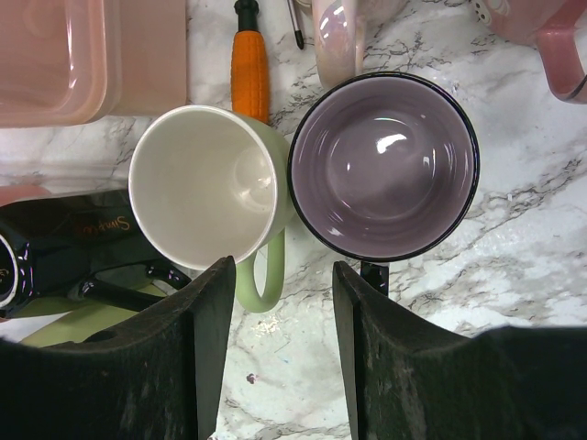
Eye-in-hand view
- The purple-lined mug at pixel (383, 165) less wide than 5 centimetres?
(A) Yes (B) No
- (B)
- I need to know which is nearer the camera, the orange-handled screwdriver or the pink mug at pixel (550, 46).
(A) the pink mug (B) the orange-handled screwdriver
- (A)
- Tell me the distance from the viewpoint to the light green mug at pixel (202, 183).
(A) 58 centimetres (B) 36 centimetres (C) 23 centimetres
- (C)
